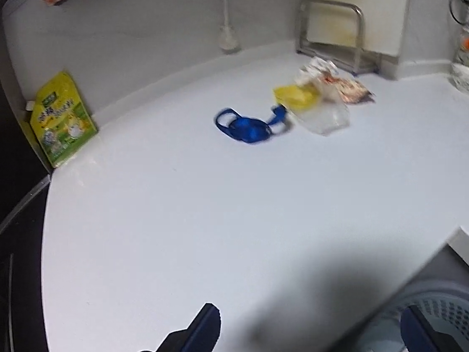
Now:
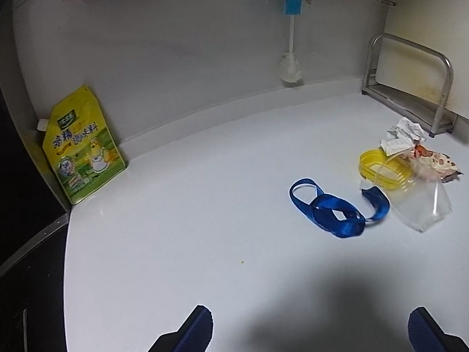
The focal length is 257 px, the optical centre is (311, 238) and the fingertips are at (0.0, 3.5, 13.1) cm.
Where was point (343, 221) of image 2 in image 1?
[251, 129]
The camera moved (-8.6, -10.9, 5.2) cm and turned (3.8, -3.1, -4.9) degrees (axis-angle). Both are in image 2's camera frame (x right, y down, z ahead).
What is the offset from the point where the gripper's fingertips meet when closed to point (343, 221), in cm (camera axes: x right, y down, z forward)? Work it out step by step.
Same point in image 1: (251, 129)
Lens distortion: too large to triangulate
Depth ≈ 27.5 cm
Right of the camera = (x - centre x) * depth / focal length = (343 - 311) * 27.5 / 257 = 3.4 cm
Down from the camera = (y - centre y) * depth / focal length = (221 - 238) * 27.5 / 257 = -1.8 cm
Offset = (right, down, depth) - fingertips = (3.4, -1.8, 27.5) - (0.0, 3.5, 13.1) = (3.4, -5.3, 14.4) cm
If I closed now, would that point be between the fingertips? no
